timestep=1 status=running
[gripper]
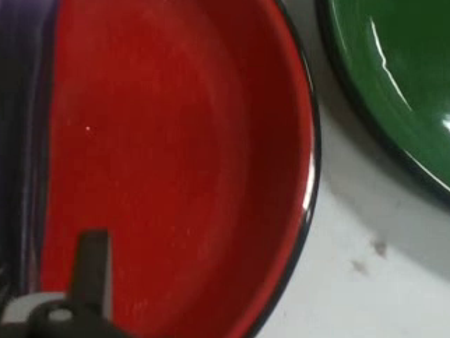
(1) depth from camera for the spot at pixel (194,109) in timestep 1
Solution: 34.8 cm
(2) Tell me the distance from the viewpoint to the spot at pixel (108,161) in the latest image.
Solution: 34.0 cm
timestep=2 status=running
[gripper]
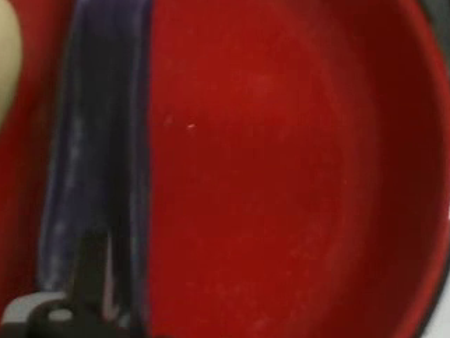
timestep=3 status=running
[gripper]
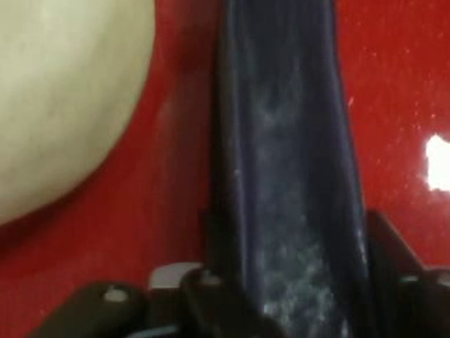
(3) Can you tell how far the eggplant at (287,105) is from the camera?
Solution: 19.0 cm
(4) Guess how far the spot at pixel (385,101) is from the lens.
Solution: 23.8 cm
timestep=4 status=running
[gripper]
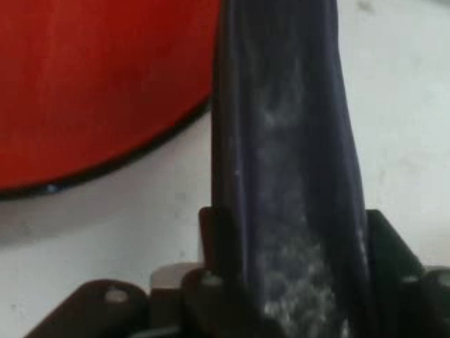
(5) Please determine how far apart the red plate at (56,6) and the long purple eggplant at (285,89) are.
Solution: 19.4 cm
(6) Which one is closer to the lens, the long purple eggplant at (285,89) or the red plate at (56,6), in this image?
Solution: the long purple eggplant
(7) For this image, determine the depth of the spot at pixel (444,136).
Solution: 32.4 cm
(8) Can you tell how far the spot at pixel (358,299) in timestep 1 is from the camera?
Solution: 33.4 cm
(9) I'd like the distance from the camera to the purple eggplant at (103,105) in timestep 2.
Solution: 27.4 cm
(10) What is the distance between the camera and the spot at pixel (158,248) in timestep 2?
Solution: 29.8 cm
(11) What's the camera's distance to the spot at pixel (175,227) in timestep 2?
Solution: 30.1 cm
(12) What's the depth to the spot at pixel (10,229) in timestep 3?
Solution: 22.9 cm
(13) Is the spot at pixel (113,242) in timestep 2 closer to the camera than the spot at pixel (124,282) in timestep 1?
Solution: yes
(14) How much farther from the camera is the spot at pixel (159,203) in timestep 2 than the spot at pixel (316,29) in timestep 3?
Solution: 10.2 cm
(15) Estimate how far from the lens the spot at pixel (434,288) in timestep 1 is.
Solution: 33.8 cm
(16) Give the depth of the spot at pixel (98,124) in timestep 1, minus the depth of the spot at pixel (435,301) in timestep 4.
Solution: 21.1 cm
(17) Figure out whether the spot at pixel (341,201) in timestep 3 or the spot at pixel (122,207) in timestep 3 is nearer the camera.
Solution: the spot at pixel (341,201) in timestep 3
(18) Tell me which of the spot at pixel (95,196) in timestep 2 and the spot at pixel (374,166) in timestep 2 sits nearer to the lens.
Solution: the spot at pixel (95,196) in timestep 2
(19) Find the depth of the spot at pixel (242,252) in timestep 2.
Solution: 29.9 cm
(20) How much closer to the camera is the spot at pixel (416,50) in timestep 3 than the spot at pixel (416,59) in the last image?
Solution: 9.0 cm
